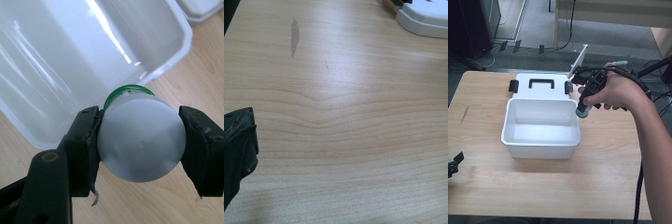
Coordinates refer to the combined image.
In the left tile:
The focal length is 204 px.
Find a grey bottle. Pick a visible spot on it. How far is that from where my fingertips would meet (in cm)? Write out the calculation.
Where the fingertips would meet: at (138, 123), depth ≈ 11.2 cm
Grey bottle: at (140, 142), depth ≈ 8.8 cm
Forward = object depth − fingertip depth = 8.8 − 11.2 = -2.4 cm
Right of the fingertips ≈ -0.1 cm
Down from the fingertips ≈ 0.7 cm
Straight-line distance = √(forward² + right² + down²) = √((-2.4)² + (-0.1)² + 0.7²) = 2.5 cm
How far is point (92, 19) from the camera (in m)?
0.289
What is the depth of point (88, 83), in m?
0.301
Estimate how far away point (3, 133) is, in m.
0.305
